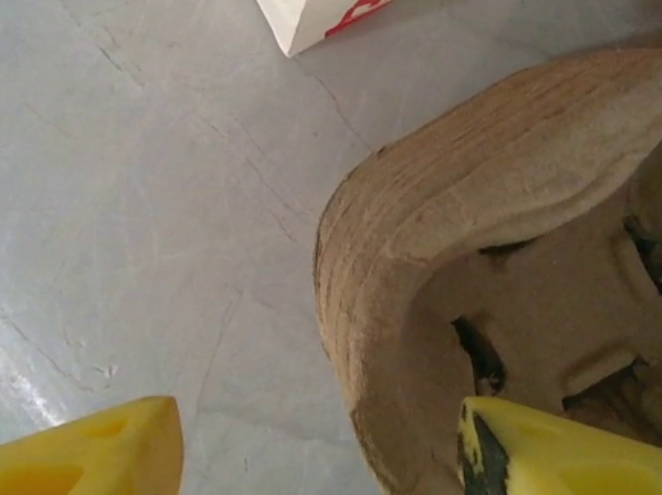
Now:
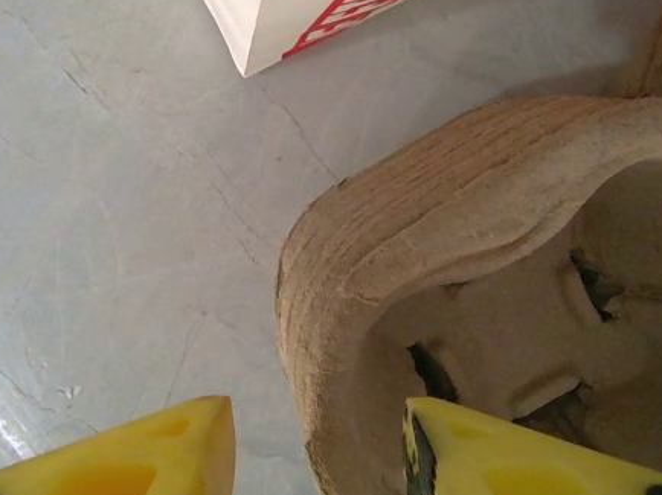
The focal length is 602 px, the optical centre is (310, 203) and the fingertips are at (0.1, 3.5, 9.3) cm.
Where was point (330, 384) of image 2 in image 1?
[376, 350]
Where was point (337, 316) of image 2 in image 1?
[383, 277]
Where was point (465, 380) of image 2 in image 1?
[513, 355]
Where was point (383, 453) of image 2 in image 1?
[432, 426]
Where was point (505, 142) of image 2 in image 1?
[558, 94]
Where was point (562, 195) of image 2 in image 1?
[623, 147]
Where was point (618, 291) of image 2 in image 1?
out of view
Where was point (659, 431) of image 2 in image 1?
out of view
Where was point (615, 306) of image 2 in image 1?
out of view
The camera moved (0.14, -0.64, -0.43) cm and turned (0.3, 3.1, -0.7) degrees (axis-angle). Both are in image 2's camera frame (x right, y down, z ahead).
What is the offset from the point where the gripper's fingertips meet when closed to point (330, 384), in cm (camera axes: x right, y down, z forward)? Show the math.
Match in image 1: (376, 350)
Lens distortion: small
Corrected for the turn = (376, 350) rotated by (-0.3, -3.1, 0.7) degrees = (341, 353)
Shift in y = 353 - 384 = -31 px
Pixels from centre = 353 - 203 = 150 px
Depth = (focal length * move down - pixels from centre * move ahead) / shift = (602 * (-0.64) - 150 * (-0.43)) / (-31) = (-385.28 - (-64.5)) / (-31) = -320.78 / (-31) = 10.3 cm
Right of the camera = (x - centre x) * depth / focal length = (330 - 310) * 10.3 / 602 = 0.3 cm
Down from the camera = (y - centre y) * depth / focal length = (384 - 203) * 10.3 / 602 = 3.1 cm
Offset = (right, down, depth) - fingertips = (0.3, 3.1, 10.3) - (0.1, 3.5, 9.3) = (0.2, -0.4, 1.0) cm
Would closing now pinch that exact spot? maybe
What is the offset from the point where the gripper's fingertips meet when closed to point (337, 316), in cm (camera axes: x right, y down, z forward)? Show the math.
Match in image 1: (383, 277)
Lens distortion: small
Corrected for the turn = (383, 277) rotated by (-0.3, -3.1, 0.7) degrees = (349, 281)
Shift in y = 281 - 316 = -35 px
Pixels from centre = 281 - 203 = 78 px
Depth = (focal length * move down - pixels from centre * move ahead) / shift = (602 * (-0.64) - 78 * (-0.43)) / (-35) = (-385.28 - (-33.54)) / (-35) = -351.74 / (-35) = 10.0 cm
Right of the camera = (x - centre x) * depth / focal length = (337 - 310) * 10.0 / 602 = 0.4 cm
Down from the camera = (y - centre y) * depth / focal length = (316 - 203) * 10.0 / 602 = 1.9 cm
Offset = (right, down, depth) - fingertips = (0.4, 1.9, 10.0) - (0.1, 3.5, 9.3) = (0.3, -1.6, 0.7) cm
Would closing now pinch that exact spot? maybe
